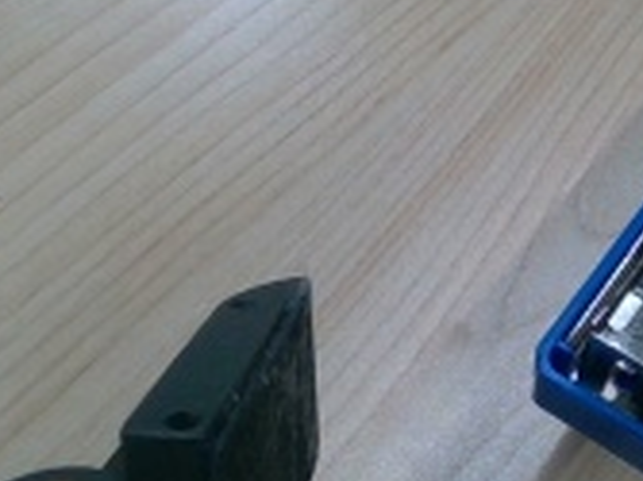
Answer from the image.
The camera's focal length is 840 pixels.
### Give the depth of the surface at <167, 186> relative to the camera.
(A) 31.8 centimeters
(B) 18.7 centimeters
(B)

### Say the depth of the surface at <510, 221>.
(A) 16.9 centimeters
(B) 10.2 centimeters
(A)

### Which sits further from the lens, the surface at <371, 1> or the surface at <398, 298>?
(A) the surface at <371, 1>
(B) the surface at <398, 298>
(A)

